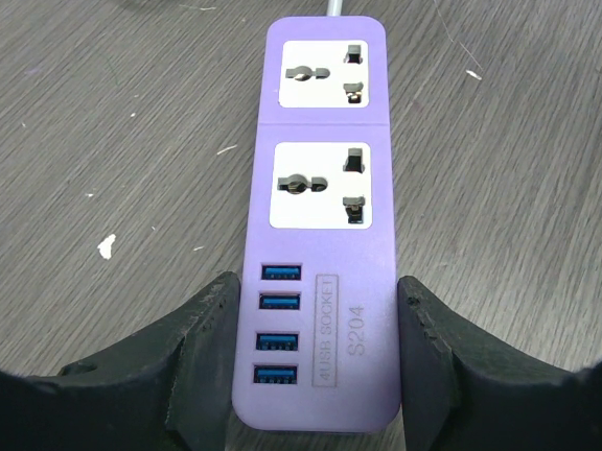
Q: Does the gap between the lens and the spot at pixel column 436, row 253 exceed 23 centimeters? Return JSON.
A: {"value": false}
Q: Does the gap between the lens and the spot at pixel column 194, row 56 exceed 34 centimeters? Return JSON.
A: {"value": false}
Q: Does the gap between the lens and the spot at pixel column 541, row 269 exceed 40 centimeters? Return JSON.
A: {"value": false}
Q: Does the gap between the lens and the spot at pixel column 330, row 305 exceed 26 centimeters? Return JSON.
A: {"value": false}
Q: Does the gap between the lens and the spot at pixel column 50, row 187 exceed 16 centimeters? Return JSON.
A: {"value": true}
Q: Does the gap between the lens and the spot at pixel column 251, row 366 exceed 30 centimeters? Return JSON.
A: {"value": false}
